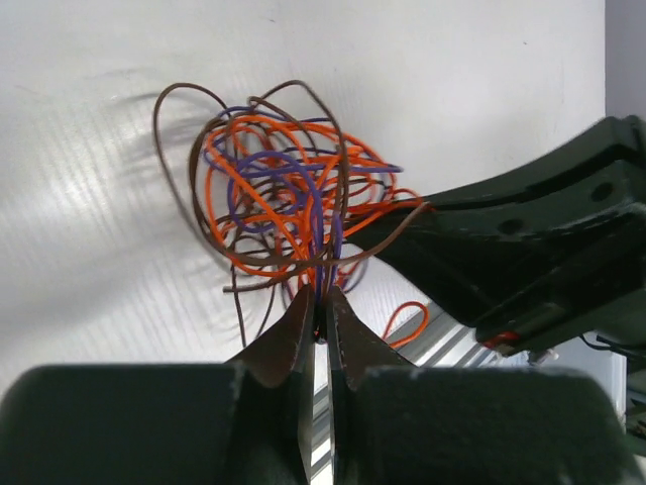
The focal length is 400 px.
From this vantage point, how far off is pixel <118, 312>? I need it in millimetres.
181
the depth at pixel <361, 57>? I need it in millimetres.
256
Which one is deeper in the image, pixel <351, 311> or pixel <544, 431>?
pixel <351, 311>
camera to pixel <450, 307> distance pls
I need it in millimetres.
208
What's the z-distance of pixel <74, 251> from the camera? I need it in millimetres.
167
